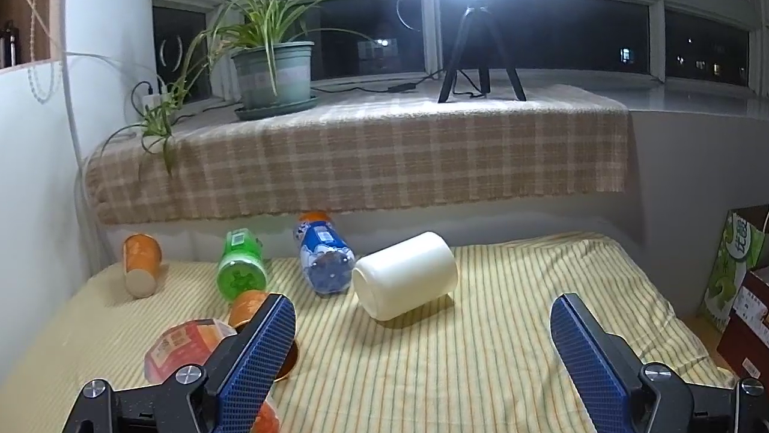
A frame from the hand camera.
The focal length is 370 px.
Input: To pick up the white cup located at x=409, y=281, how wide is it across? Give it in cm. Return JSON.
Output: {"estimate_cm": 7.1}
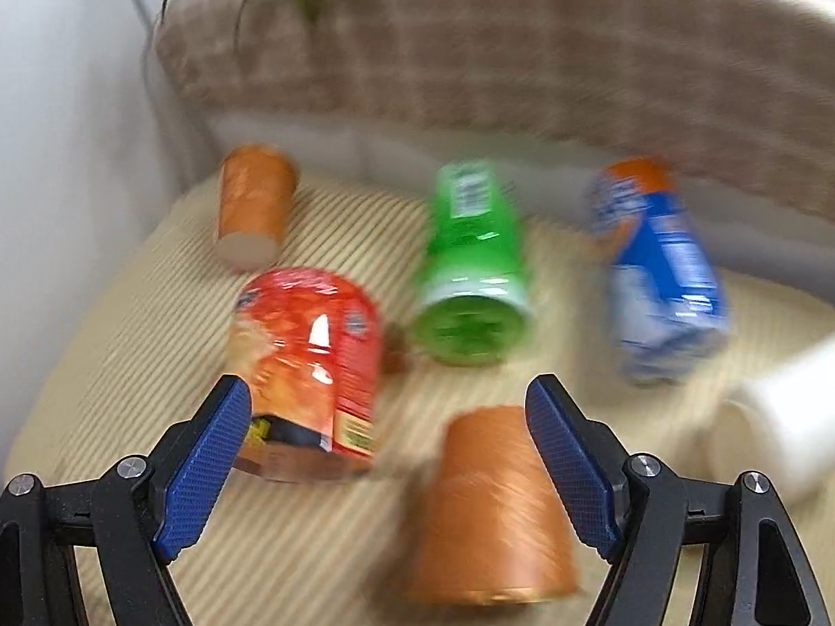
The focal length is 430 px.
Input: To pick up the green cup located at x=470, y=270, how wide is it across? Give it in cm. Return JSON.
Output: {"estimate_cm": 5.6}
